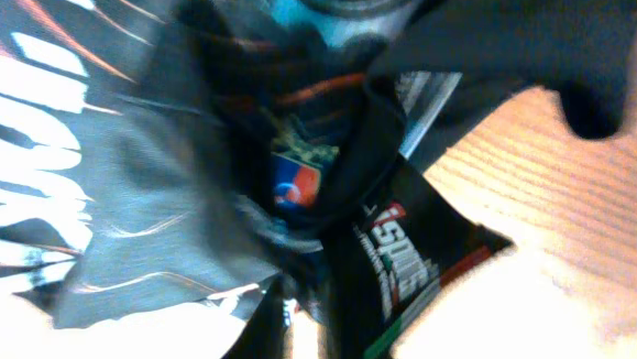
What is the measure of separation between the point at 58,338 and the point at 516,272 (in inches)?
9.51

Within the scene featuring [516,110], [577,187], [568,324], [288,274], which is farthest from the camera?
[568,324]

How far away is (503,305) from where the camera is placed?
197 mm

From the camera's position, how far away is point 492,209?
159 millimetres

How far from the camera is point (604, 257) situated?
7.15 inches

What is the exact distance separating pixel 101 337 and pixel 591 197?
0.25 m

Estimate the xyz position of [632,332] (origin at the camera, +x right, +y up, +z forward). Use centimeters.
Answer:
(18.5, -9.0, 22.1)

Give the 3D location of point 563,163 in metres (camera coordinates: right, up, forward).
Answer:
(0.099, 0.007, 0.148)

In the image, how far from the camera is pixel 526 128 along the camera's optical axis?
0.14 m

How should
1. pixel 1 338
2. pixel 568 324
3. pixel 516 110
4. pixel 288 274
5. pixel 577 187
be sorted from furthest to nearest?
pixel 568 324 → pixel 1 338 → pixel 577 187 → pixel 516 110 → pixel 288 274

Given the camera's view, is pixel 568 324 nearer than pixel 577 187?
No

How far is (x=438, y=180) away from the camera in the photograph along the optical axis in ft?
0.48

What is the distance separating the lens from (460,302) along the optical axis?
19.4cm

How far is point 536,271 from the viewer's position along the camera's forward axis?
0.18 m

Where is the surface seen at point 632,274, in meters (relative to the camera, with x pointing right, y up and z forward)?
(0.161, -0.049, 0.191)

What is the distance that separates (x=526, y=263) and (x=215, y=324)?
0.16m

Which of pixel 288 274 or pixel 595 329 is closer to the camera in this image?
pixel 288 274

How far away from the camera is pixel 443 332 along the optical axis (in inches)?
8.17

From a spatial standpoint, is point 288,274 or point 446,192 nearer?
point 288,274

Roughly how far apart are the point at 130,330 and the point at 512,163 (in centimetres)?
20.2

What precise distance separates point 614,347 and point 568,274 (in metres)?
0.09

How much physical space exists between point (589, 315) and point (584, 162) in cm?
11.2

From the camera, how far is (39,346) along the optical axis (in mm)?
188
